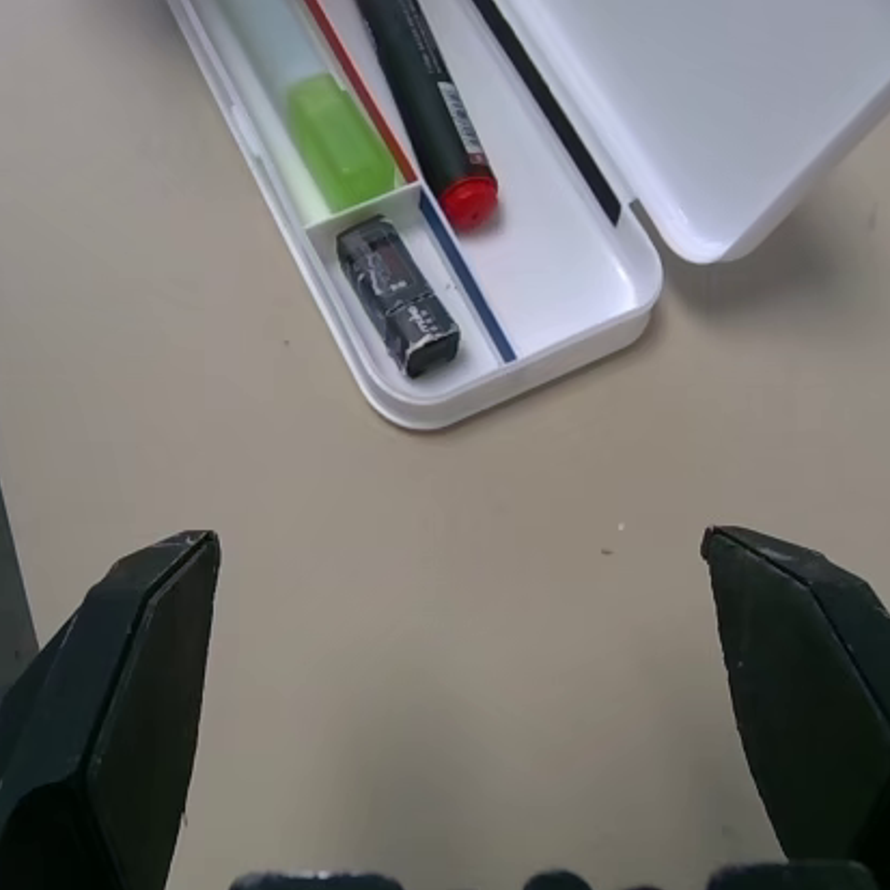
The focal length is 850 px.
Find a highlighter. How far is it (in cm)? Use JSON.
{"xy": [348, 158], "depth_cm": 23.4}
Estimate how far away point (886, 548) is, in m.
0.22
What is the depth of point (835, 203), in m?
0.25
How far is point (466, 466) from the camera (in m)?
0.23
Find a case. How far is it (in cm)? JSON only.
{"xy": [697, 108], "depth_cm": 21.5}
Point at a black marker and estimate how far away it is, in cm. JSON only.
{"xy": [438, 123], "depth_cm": 23.9}
